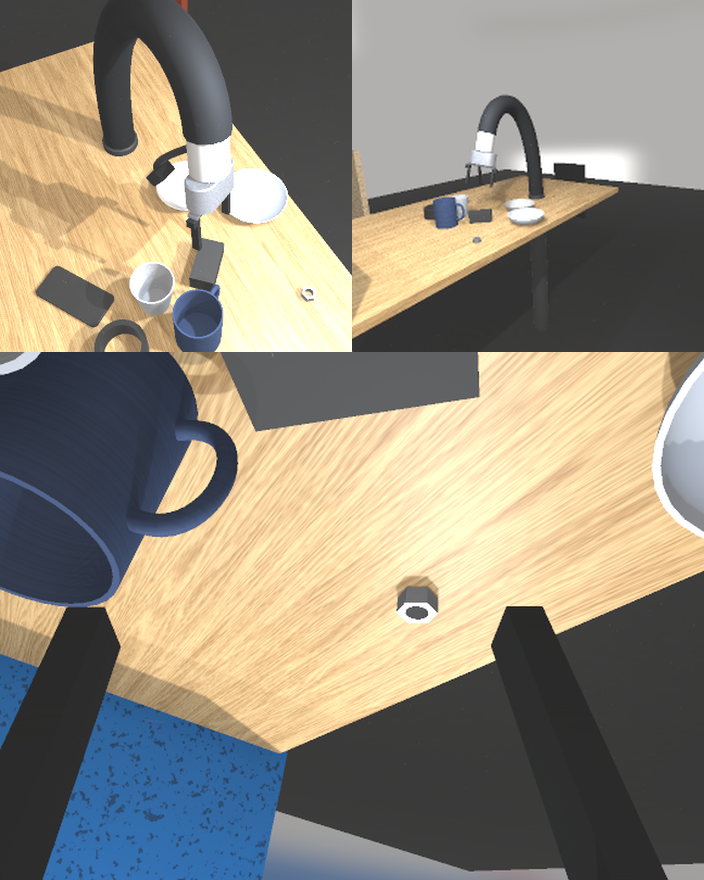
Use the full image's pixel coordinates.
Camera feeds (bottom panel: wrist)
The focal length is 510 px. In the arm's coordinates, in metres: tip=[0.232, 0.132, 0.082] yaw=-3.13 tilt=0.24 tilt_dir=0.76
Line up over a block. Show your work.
Block: pixel (345, 354)
Where the gripper would land: (360, 374)
Gap right in the image ≈ -0.006 m
Gap up in the image ≈ 0.008 m
Image right, in the arm's axes = (cos(yaw), sin(yaw)) = (cos(-3.13), sin(-3.13)) = (-1.000, -0.012)
Image up, in the arm's axes = (-sin(yaw), cos(yaw)) = (0.012, -1.000)
Move = gap right × image right + gap up × image up = -0.006 × (-1.000, -0.012) + 0.008 × (0.012, -1.000) = (0.006, -0.008) m
Target = tip + move = (0.232, 0.132) + (0.006, -0.008) = (0.238, 0.124) m
Length of the move = √(0.006² + (-0.008)²) = 0.010 m
Already lined up (within 0.02 m)? 0.010 < 0.02, so yes
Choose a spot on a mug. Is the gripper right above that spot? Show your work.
Mug: pixel (74, 453)
Where the gripper would land: (360, 374)
Gap right in the image ≈ -0.103 m
Gap up in the image ≈ -0.018 m
Image right, in the arm's axes = (cos(yaw), sin(yaw)) = (cos(-3.13), sin(-3.13)) = (-1.000, -0.012)
Image up, in the arm's axes = (-sin(yaw), cos(yaw)) = (0.012, -1.000)
Move = gap right × image right + gap up × image up = -0.103 × (-1.000, -0.012) + (-0.018) × (0.012, -1.000) = (0.103, 0.019) m
Target = tip + move = (0.232, 0.132) + (0.103, 0.019) = (0.335, 0.151) m
Length of the move = √(0.103² + 0.019²) = 0.105 m
Lined up (within 0.02 m)? 0.105 ≥ 0.02, so no
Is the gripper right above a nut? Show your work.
Nut: pixel (417, 599)
Where the gripper would land: (360, 374)
Gap right in the image ≈ 0.052 m
Gap up in the image ≈ -0.184 m
Image right, in the arm's axes = (cos(yaw), sin(yaw)) = (cos(-3.13), sin(-3.13)) = (-1.000, -0.012)
Image up, in the arm's axes = (-sin(yaw), cos(yaw)) = (0.012, -1.000)
Move = gap right × image right + gap up × image up = 0.052 × (-1.000, -0.012) + (-0.184) × (0.012, -1.000) = (-0.054, 0.183) m
Target = tip + move = (0.232, 0.132) + (-0.054, 0.183) = (0.178, 0.315) m
Length of the move = √((-0.054)² + 0.183²) = 0.191 m
Lined up (within 0.02 m)? 0.191 ≥ 0.02, so no
